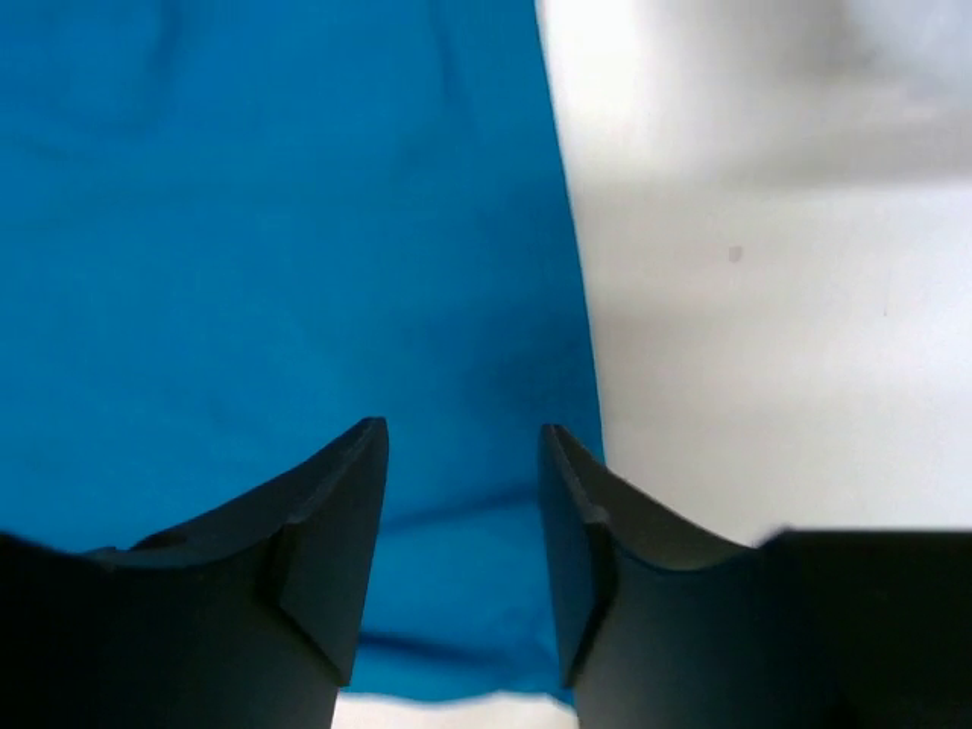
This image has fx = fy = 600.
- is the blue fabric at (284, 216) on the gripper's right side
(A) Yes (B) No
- B
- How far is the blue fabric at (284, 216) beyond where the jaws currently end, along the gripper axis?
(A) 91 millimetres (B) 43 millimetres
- A
